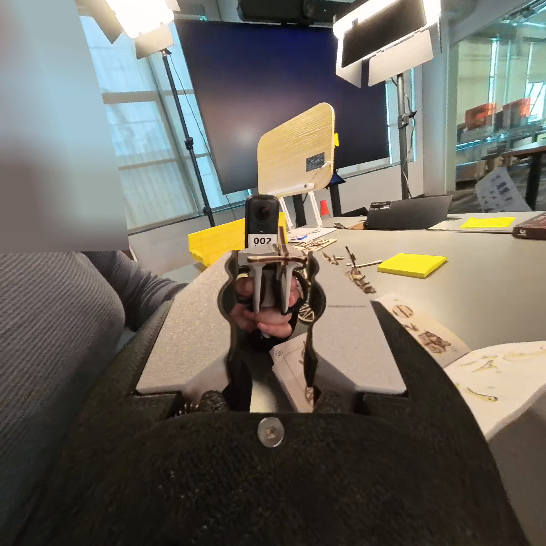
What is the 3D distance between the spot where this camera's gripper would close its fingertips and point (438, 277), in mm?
307

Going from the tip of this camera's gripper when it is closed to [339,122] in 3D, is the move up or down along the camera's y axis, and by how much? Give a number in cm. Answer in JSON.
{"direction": "up", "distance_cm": 122.7}

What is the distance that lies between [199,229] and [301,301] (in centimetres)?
297.2

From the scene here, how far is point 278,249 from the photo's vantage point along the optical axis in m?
0.170

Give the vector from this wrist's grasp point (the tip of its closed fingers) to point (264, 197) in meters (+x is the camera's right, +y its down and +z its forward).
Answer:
(-0.011, -0.084, 0.142)

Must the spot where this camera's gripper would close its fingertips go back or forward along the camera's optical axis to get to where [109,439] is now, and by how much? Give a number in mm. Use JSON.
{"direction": "back", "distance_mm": 101}

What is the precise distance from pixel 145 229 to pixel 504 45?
7.067 meters

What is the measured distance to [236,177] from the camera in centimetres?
163.0

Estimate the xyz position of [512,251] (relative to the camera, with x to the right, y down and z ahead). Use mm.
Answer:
(379, -35, 363)

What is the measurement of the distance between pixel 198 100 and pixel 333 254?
1.486 meters

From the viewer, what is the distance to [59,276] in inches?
8.97

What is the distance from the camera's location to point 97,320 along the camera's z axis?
248 mm

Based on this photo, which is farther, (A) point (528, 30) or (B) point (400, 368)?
(A) point (528, 30)

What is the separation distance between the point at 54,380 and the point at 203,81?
1783 mm

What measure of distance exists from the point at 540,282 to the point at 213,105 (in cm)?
175.9

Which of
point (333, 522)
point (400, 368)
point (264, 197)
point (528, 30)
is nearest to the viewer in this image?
point (333, 522)

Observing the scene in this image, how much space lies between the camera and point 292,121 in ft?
2.421

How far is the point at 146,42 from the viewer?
0.879 meters

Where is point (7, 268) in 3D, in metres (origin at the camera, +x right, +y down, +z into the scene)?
(-0.220, -0.004, 0.190)

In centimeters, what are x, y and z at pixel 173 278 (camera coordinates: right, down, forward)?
(-30.0, 1.6, 69.1)

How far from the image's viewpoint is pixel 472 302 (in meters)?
0.271

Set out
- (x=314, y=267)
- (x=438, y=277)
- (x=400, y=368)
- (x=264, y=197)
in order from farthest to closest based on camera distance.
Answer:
(x=438, y=277) → (x=264, y=197) → (x=314, y=267) → (x=400, y=368)

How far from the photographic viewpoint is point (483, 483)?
0.046 metres

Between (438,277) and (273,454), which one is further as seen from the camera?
(438,277)

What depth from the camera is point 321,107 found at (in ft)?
2.147

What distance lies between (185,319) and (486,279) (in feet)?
1.275

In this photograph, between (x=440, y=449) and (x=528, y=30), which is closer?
(x=440, y=449)
